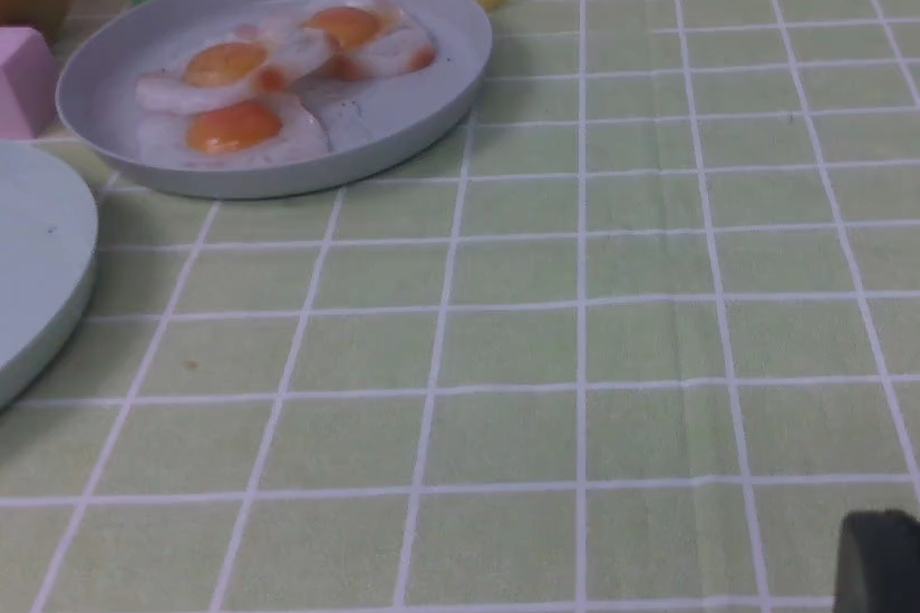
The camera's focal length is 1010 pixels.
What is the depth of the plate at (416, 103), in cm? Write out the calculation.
True size ≈ 18.2 cm
Edges: (60, 117), (490, 46)
Size in pixels = √((490 - 60)² + (117 - 46)²) = 436 px
Depth = focal length × true size / size in pixels = 1010 × 18.2 / 436 = 42.2 cm
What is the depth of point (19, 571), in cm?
27.8
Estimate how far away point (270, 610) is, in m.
0.265
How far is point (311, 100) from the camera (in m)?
0.445
